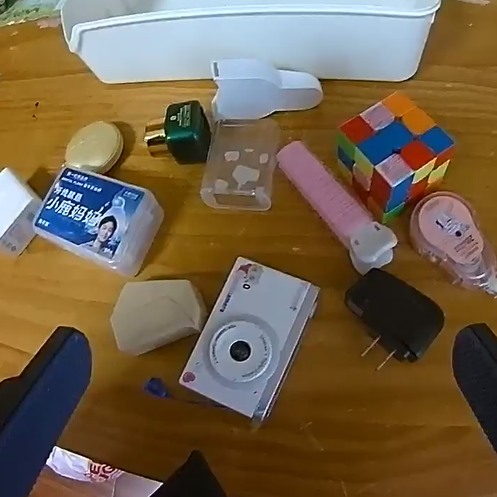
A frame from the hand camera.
Which way should the gold cap located at (155,133) slide to reach the nearer side edge of the photo, right or left?
left
If pixel rows were numbered from the bottom of the photo upward, which of the gold cap located at (155,133) or the black plug adapter would sit on a lower-numbered row?
the black plug adapter
To bring the black plug adapter to the middle of the view, should the image content be dragged right or left?
left
Horizontally in the camera view, the space between the gold cap located at (155,133) and the black plug adapter lies on which side of the gold cap located at (155,133), right or left?
right
Treating the image as a 2D array with row 0 at the bottom, is the gold cap located at (155,133) in a lower-numbered row than the black plug adapter?
no
